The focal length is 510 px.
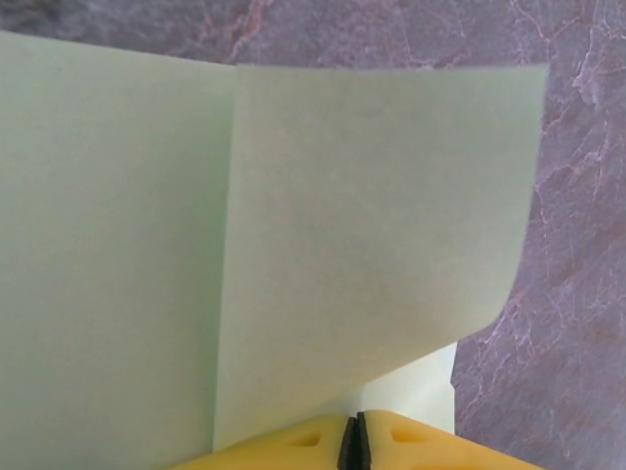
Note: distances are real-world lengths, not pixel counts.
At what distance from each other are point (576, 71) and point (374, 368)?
7.8cm

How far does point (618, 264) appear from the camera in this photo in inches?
5.88

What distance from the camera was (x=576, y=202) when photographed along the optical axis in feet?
0.40

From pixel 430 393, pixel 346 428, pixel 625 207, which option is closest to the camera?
pixel 346 428

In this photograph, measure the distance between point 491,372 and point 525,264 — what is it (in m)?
0.03

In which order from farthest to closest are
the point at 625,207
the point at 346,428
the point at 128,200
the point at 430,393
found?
the point at 625,207, the point at 430,393, the point at 346,428, the point at 128,200

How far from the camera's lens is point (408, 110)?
0.08m

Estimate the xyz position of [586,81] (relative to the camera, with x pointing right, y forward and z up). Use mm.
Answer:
(62, 112, 35)

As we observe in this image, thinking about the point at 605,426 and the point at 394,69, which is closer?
the point at 394,69

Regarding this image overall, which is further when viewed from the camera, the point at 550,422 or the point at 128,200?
the point at 550,422

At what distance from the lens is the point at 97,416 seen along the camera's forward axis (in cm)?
6.4

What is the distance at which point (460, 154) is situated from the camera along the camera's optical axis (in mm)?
90

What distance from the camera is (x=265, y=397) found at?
0.08 meters

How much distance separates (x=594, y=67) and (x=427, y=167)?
0.193ft

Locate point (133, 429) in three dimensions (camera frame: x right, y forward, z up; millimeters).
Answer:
(-23, 67, -25)

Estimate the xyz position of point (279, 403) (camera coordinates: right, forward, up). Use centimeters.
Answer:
(-0.5, 8.0, -2.6)

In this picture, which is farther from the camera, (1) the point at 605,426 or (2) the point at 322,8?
(1) the point at 605,426

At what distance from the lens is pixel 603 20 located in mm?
109

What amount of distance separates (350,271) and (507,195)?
0.04m

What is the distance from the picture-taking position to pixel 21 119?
51 mm

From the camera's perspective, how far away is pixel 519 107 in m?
0.10

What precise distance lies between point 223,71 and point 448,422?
8.9cm

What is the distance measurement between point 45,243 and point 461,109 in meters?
0.07
